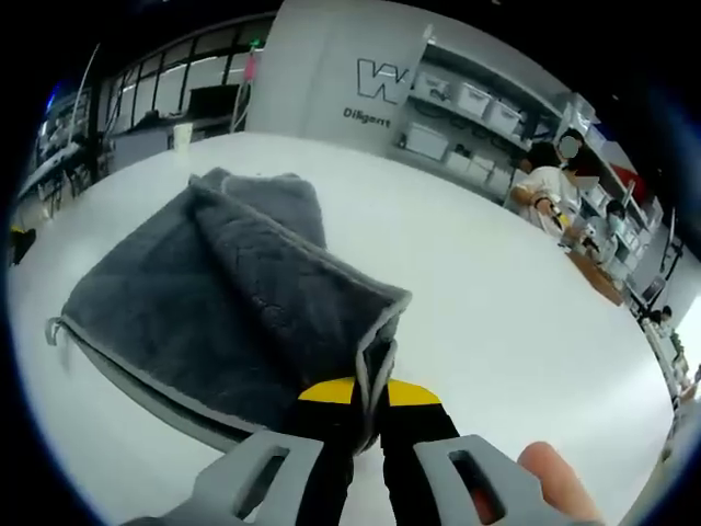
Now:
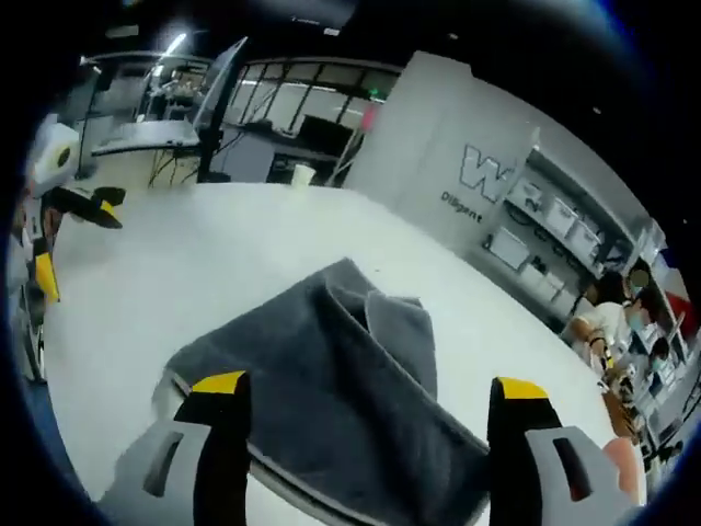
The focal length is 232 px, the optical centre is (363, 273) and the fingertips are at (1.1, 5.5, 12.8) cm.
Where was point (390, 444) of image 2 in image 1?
[249, 301]
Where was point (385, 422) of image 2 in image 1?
[235, 273]
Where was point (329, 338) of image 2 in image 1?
[193, 224]
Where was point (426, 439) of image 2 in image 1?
[296, 284]
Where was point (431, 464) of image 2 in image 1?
[307, 312]
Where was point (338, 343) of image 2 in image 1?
[197, 221]
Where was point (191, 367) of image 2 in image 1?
[75, 303]
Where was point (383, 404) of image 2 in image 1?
[232, 253]
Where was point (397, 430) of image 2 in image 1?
[250, 277]
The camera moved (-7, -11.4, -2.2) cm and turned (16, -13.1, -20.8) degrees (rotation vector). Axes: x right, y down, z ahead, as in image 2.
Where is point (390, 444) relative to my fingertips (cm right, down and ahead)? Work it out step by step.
Same point in image 1: (249, 301)
Lens distortion: too large to triangulate
Depth ≈ 15.6 cm
Right of the camera ≈ 2.3 cm
Down from the camera ≈ 14.5 cm
Offset = (right, down, depth) - fingertips = (2.3, 14.5, 15.6) - (1.1, 5.5, 12.8) = (1.2, 9.0, 2.8) cm
Would closing now pinch that exact spot? no
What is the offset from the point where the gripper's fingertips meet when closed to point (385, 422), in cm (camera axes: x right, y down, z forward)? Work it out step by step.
Same point in image 1: (235, 273)
Lens distortion: too large to triangulate
Depth ≈ 17.0 cm
Right of the camera ≈ 1.9 cm
Down from the camera ≈ 12.9 cm
Offset = (right, down, depth) - fingertips = (1.9, 12.9, 17.0) - (1.1, 5.5, 12.8) = (0.8, 7.4, 4.2) cm
Would closing now pinch that exact spot? no
